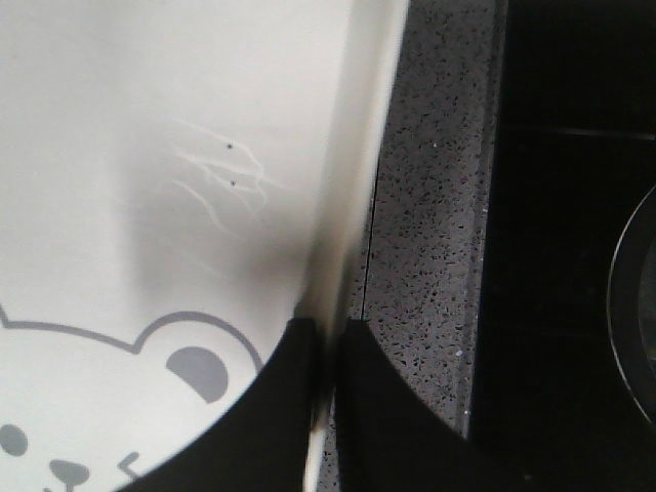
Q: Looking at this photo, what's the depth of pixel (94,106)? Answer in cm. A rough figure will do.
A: about 13 centimetres
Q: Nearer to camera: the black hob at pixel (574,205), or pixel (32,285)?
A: pixel (32,285)
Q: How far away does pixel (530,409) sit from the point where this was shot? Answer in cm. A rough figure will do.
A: about 26 centimetres
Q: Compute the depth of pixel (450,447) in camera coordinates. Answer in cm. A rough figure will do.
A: about 7 centimetres
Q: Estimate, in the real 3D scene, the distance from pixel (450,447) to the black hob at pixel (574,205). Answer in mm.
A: about 229 millimetres
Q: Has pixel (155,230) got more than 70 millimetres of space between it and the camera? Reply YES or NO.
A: YES
